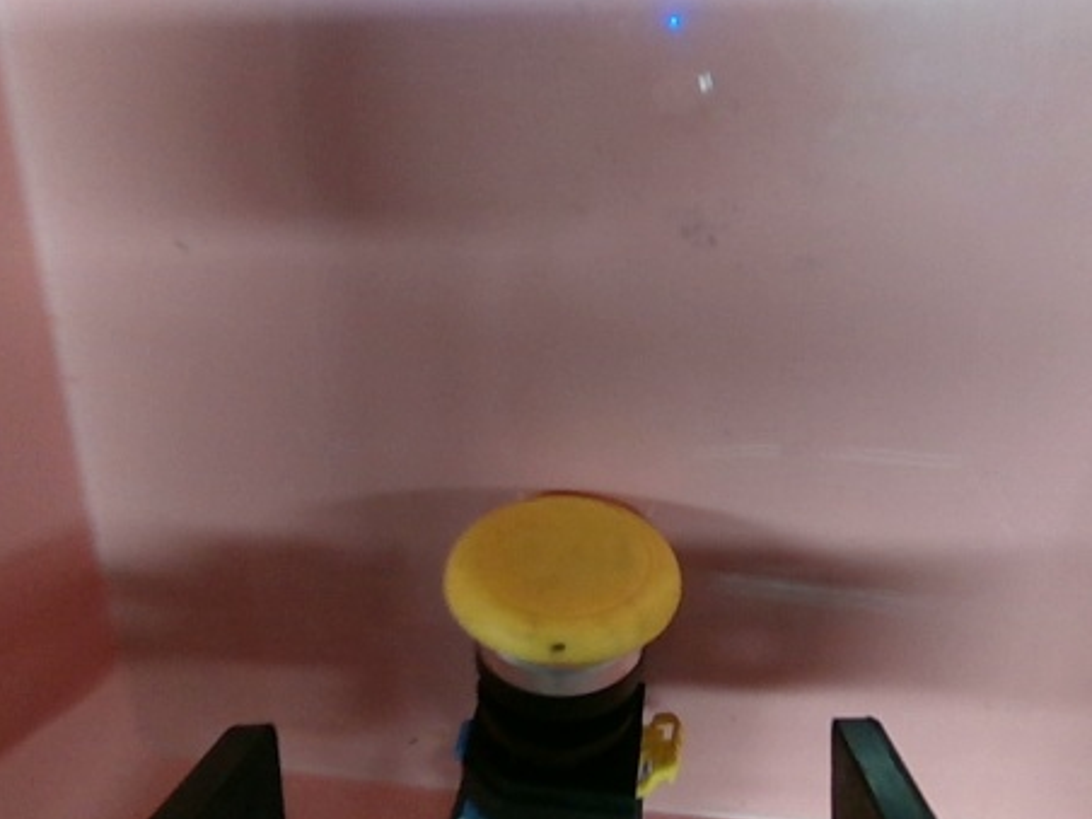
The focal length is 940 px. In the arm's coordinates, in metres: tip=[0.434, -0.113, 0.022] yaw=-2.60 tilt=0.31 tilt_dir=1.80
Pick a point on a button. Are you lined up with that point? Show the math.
Button: pixel (559, 711)
Spot straight below the gripper: (557, 737)
Error right in the picture ≈ 0.000 m
Error up in the picture ≈ 0.008 m
Picture right, in the arm's axes = (cos(yaw), sin(yaw)) = (cos(-2.60), sin(-2.60)) = (-0.857, -0.516)
Picture up, in the arm's axes = (-sin(yaw), cos(yaw)) = (0.516, -0.857)
Move = error right × picture right + error up × picture up = 0.000 × (-0.857, -0.516) + 0.008 × (0.516, -0.857) = (0.004, -0.007) m
New position = tip + move = (0.434, -0.113) + (0.004, -0.007) = (0.438, -0.120) m
Length of the move = √(0.004² + (-0.007)²) = 0.008 m
Lined up (within 0.02 m)? 0.008 < 0.02, so yes
